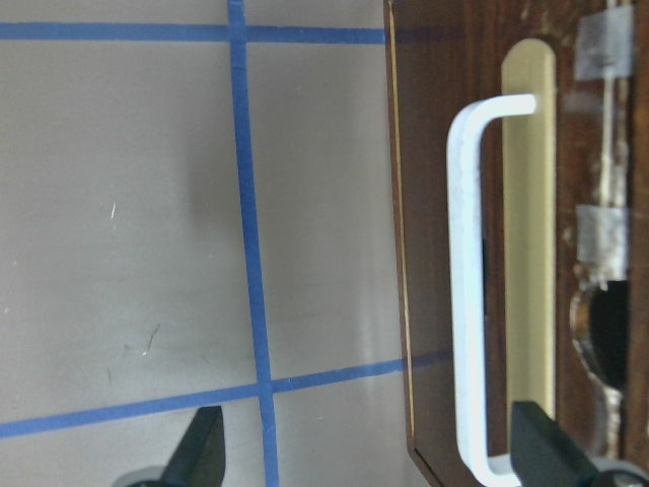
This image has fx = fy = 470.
Query: Quick one: depth of the spot at (188,108)? (in centimeters) Answer in JSON.
Result: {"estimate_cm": 30}
Query: Do you think the spot at (518,27) or the spot at (347,71) is closer to the camera? Answer in JSON.
Result: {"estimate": "spot at (518,27)"}
Query: How far is it from the spot at (358,135) over to the spot at (299,465)? (in centimeters) Answer in JSON.
Result: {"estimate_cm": 25}
Query: Depth to the spot at (358,135), please. (in centimeters) Answer in JSON.
Result: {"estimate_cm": 33}
